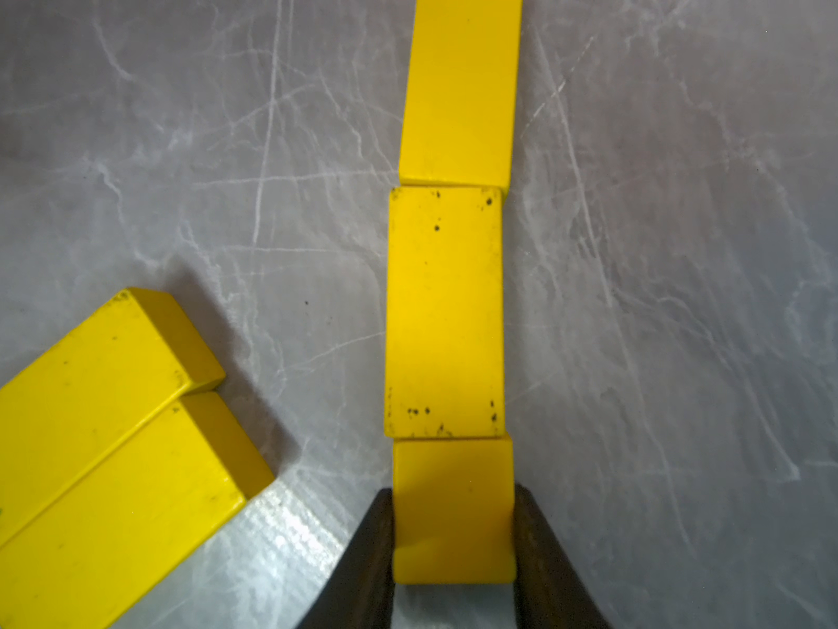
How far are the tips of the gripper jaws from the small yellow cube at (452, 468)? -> My estimate: 1.5 centimetres.
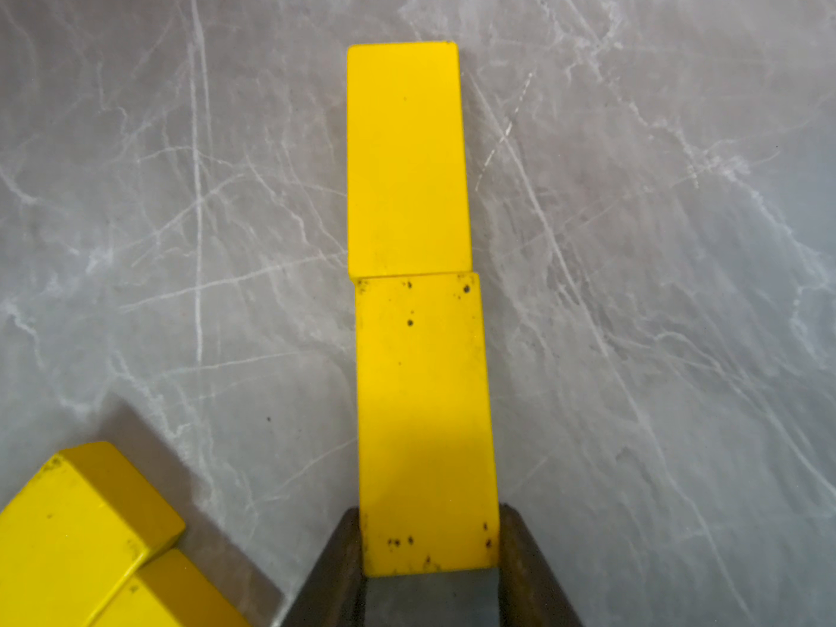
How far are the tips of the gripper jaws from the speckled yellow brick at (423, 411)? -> My estimate: 2.8 centimetres.
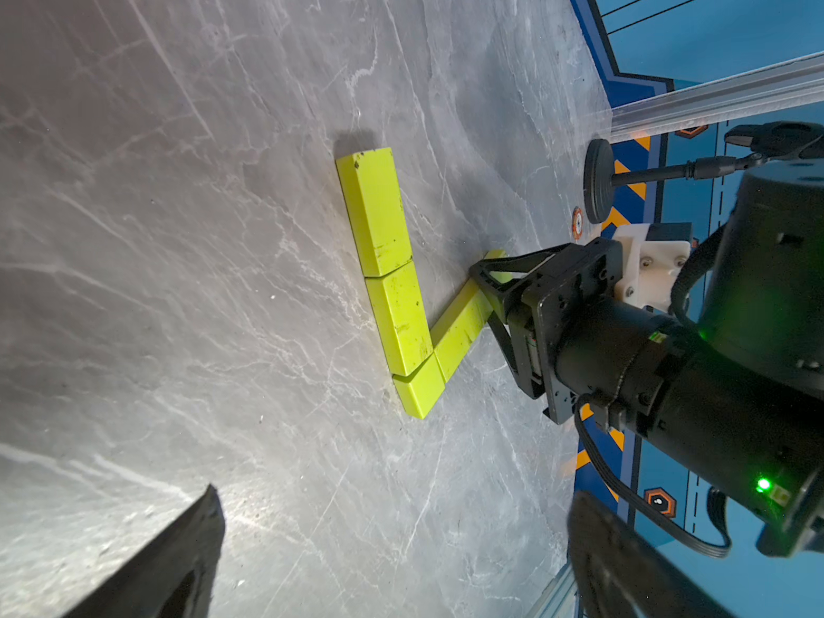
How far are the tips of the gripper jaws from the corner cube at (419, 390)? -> My estimate: 13.3 centimetres.
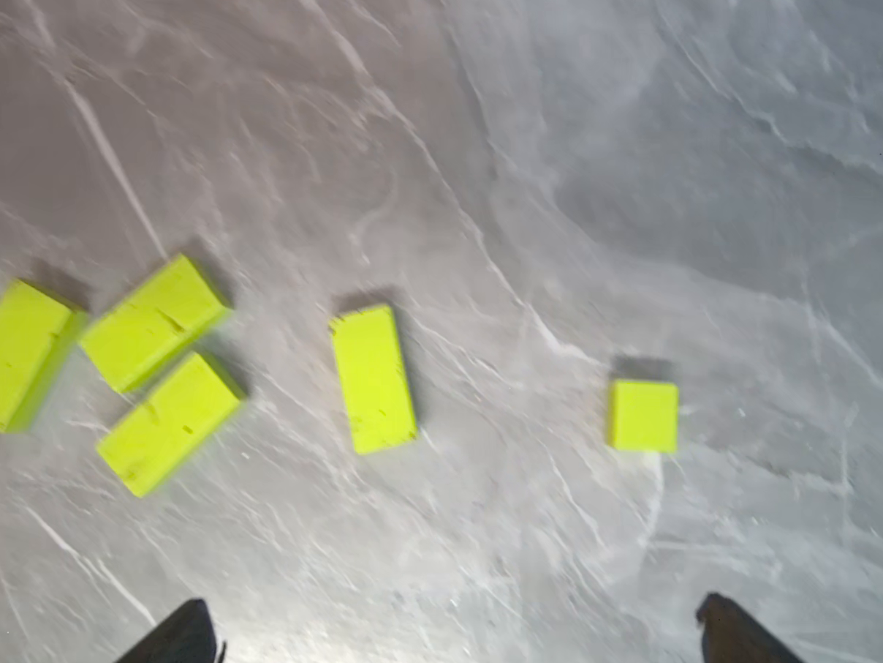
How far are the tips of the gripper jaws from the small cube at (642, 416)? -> My estimate: 16.4 centimetres.
